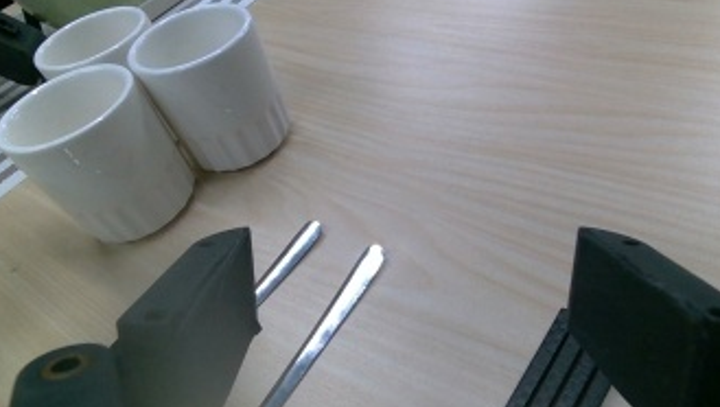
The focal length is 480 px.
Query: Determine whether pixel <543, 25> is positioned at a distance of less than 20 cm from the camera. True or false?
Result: false
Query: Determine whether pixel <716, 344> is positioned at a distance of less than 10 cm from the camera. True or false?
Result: true
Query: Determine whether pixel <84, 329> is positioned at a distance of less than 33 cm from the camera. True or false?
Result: true
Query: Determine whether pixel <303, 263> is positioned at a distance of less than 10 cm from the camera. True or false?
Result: false
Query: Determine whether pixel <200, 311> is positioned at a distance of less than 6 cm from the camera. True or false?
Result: false
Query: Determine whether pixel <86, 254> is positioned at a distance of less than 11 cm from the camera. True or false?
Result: false
